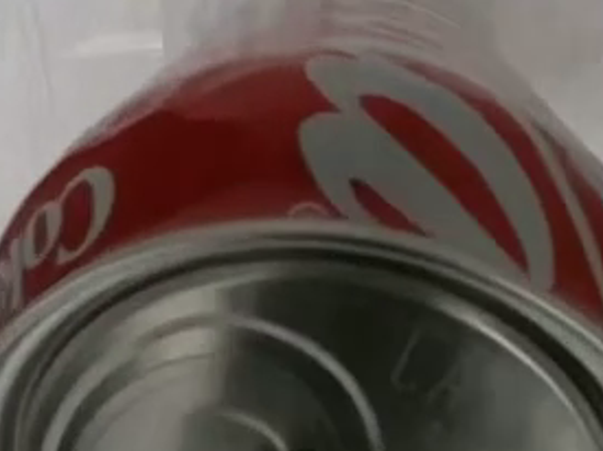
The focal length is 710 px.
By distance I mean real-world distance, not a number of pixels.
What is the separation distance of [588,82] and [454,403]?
116 mm

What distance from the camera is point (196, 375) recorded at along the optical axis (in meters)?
0.063

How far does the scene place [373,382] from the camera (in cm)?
6.2

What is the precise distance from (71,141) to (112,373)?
4.71 inches

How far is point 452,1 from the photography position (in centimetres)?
15.1

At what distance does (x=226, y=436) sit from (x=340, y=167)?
27 millimetres

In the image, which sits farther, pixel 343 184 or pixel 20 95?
pixel 20 95

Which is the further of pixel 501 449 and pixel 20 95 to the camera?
pixel 20 95

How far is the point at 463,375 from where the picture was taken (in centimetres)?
6.2

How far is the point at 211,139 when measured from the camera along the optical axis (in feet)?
0.201

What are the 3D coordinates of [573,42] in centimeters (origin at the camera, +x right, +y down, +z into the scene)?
(5.8, -3.9, 15.3)

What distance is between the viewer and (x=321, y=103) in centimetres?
6.3

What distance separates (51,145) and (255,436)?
0.128 metres

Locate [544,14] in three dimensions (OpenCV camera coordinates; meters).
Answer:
(0.051, -0.045, 0.151)

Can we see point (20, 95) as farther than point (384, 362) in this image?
Yes

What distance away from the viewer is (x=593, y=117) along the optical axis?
0.525 ft

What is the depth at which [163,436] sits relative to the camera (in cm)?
6.5

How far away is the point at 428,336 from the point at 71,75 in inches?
5.12

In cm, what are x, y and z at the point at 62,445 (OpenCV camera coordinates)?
(-2.2, 2.1, 6.6)

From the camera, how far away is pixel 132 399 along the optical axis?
6.4 cm
